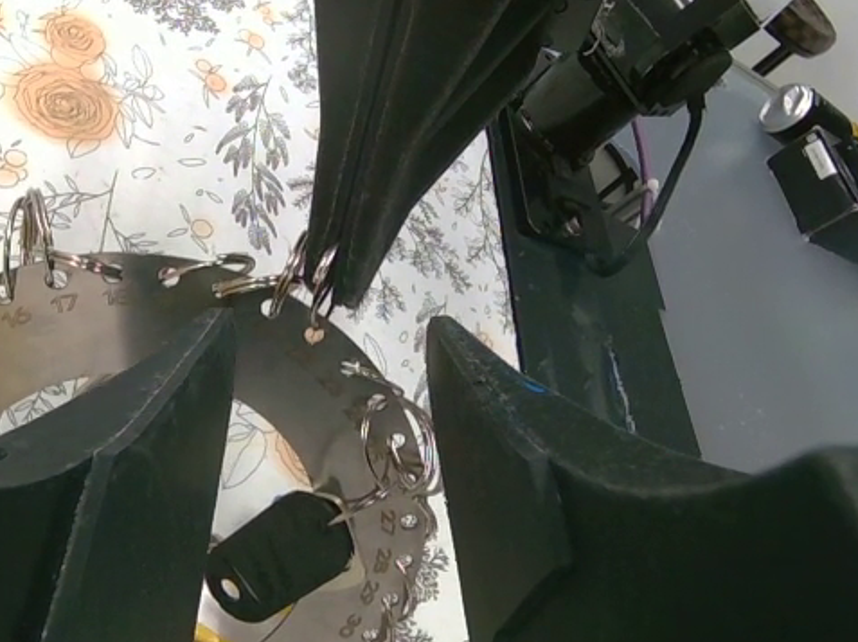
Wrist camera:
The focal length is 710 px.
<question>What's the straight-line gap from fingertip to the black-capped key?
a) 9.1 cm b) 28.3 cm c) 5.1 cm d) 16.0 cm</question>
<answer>c</answer>
